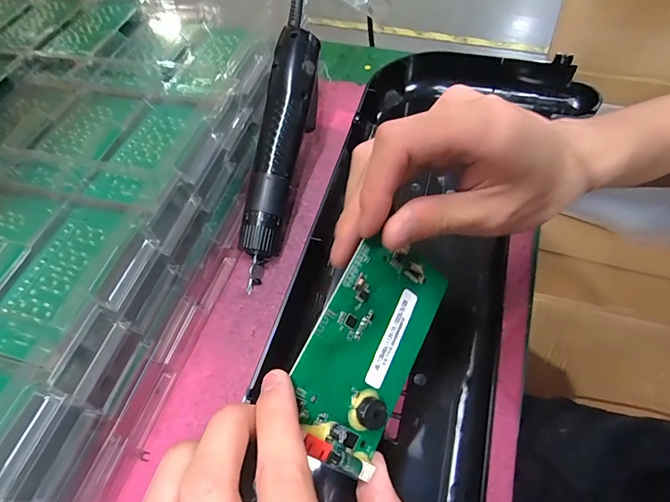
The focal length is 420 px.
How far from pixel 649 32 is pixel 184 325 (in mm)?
1045

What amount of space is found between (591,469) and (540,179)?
354 mm

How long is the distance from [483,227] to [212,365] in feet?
0.700

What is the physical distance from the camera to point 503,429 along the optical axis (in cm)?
26.9

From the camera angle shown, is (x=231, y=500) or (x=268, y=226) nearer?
(x=231, y=500)

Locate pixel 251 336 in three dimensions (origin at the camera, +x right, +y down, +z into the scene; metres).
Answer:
(-0.062, 0.064, 0.315)

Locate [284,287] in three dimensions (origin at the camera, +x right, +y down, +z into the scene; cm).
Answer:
(-4.0, 2.9, 33.4)

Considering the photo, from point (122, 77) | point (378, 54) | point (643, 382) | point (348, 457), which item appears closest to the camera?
point (348, 457)

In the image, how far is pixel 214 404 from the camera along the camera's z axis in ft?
0.950

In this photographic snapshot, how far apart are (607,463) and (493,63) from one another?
1.308 feet

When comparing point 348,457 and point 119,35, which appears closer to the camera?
point 348,457

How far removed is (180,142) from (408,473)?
0.944ft

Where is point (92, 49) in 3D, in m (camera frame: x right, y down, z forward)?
(-0.226, -0.188, 0.394)

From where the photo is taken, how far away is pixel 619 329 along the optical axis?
0.555 m

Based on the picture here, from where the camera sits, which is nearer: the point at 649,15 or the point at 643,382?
the point at 643,382

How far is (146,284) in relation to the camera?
277mm

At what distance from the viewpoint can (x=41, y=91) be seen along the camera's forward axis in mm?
387

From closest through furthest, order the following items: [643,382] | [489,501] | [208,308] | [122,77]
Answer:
[489,501]
[208,308]
[122,77]
[643,382]

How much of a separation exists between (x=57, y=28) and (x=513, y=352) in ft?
1.685

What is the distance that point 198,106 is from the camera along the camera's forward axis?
35.2cm

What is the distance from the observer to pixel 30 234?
0.292m

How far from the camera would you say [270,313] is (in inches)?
12.72

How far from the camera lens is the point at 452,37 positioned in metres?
1.808
